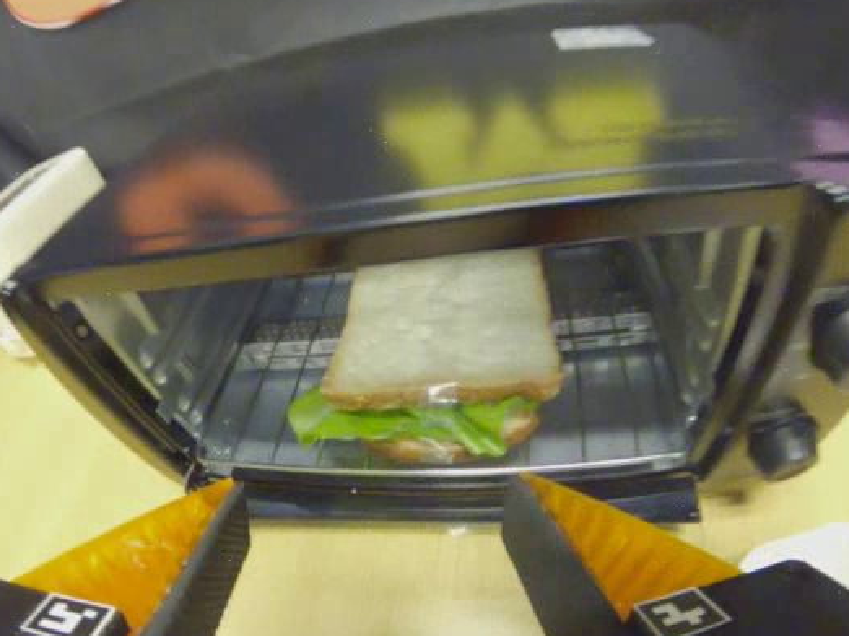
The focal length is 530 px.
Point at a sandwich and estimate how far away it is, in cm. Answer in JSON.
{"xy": [446, 370], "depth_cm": 28.4}
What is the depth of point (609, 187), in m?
0.133
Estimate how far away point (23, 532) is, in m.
0.336
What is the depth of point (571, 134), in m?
0.169
